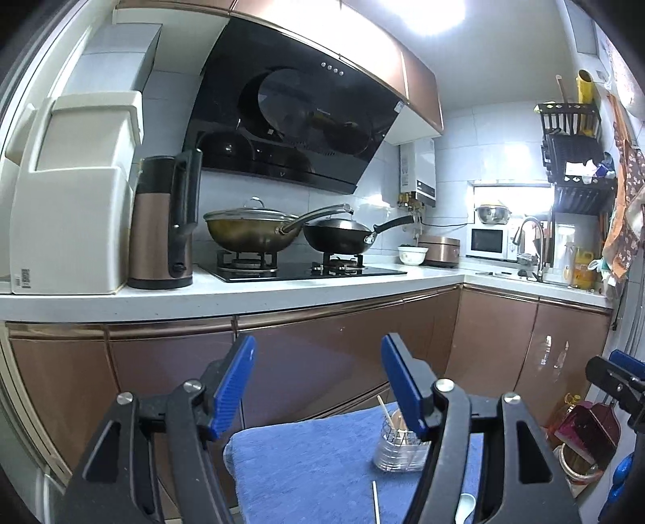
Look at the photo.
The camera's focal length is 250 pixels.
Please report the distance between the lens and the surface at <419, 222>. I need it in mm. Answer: around 1821 mm
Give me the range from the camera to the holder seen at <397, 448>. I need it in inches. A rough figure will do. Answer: around 14 in
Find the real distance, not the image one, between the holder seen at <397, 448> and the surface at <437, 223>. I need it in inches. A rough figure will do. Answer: around 71 in
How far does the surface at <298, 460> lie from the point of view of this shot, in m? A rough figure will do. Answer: around 0.40 m
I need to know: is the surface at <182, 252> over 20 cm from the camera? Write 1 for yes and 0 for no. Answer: 1
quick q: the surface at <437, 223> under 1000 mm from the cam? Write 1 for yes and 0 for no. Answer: 0
